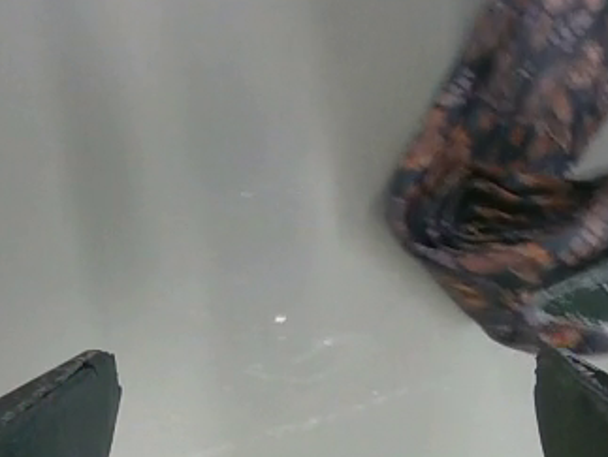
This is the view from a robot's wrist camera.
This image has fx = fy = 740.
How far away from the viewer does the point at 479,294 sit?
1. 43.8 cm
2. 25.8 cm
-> 2.
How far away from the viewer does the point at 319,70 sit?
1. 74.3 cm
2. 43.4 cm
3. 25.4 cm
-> 3.
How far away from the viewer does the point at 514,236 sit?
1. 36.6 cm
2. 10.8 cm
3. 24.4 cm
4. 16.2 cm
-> 3.
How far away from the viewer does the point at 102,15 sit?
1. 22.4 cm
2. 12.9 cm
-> 1.
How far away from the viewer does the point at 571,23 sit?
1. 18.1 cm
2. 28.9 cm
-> 2.
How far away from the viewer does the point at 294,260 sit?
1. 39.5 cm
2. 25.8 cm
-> 2.
